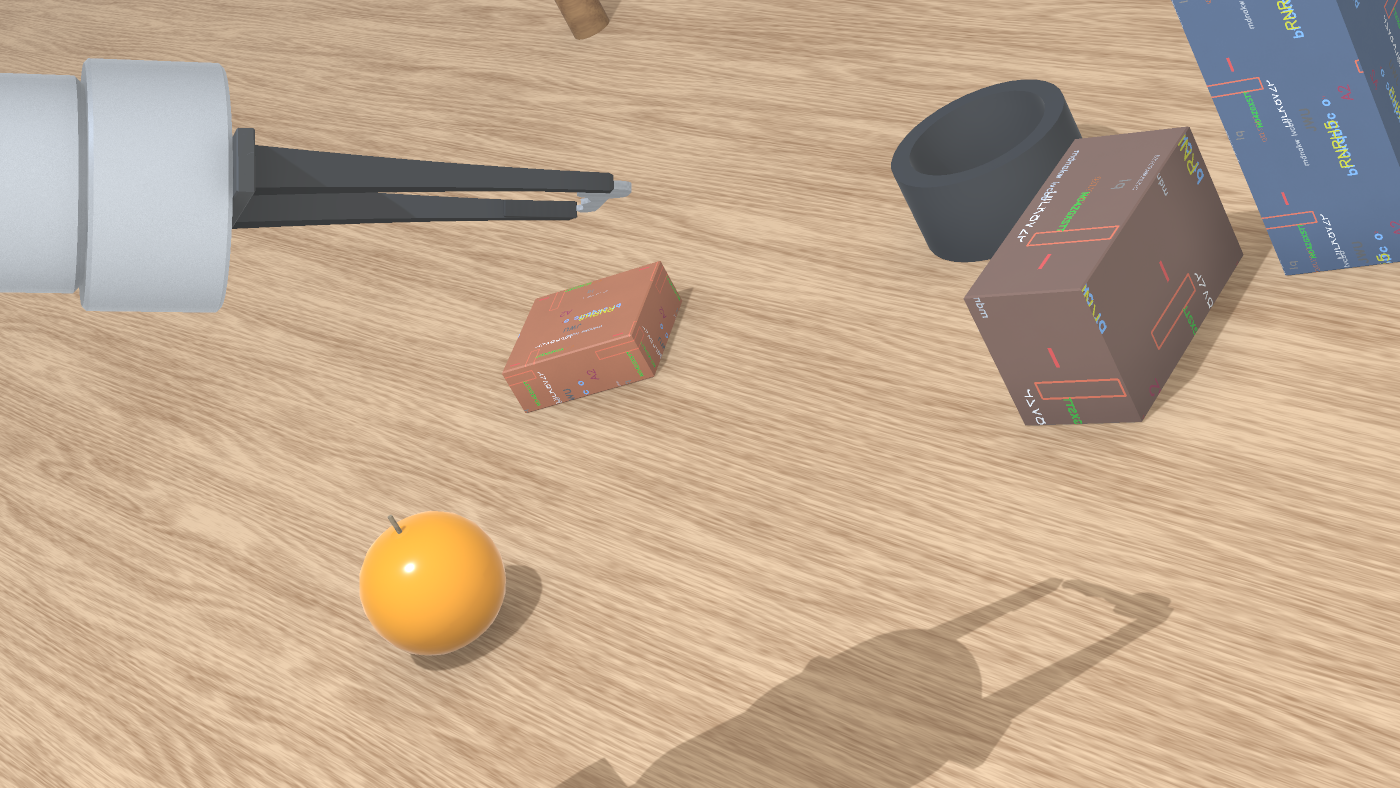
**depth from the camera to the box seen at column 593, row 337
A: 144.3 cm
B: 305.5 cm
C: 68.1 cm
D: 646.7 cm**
A

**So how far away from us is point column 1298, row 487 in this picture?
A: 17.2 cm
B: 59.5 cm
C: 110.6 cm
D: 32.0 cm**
C

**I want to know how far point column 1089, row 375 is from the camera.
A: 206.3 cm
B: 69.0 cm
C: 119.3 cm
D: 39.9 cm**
C

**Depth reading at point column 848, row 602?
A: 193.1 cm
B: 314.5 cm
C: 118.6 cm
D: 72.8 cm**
C

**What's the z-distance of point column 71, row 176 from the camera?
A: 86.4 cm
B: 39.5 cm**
A

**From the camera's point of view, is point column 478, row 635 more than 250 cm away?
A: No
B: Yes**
A

